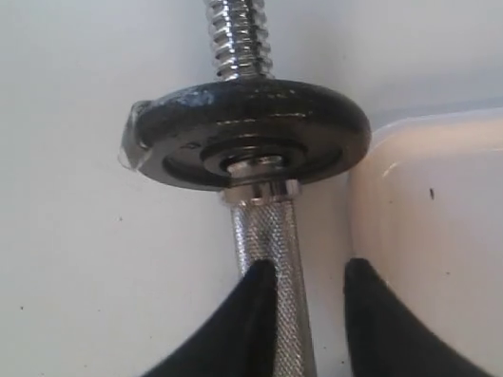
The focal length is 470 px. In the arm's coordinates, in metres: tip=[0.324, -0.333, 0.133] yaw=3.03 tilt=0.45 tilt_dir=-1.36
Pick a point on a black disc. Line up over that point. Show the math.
Black disc: pixel (183, 138)
Going straight down, the gripper lands at: (338, 251)
Error right in the image ≈ -0.042 m
Error up in the image ≈ 0.044 m
Image right, in the arm's axes = (cos(yaw), sin(yaw)) = (cos(3.03), sin(3.03)) = (-0.994, 0.111)
Image up, in the arm's axes = (-sin(yaw), cos(yaw)) = (-0.111, -0.994)
Move = error right × image right + error up × image up = -0.042 × (-0.994, 0.111) + 0.044 × (-0.111, -0.994) = (0.037, -0.048) m
New position = tip + move = (0.324, -0.333) + (0.037, -0.048) = (0.361, -0.381) m
Distance to move = √(0.037² + (-0.048)²) = 0.061 m
Lined up before moving (within 0.02 m)? 0.061 ≥ 0.02, so no
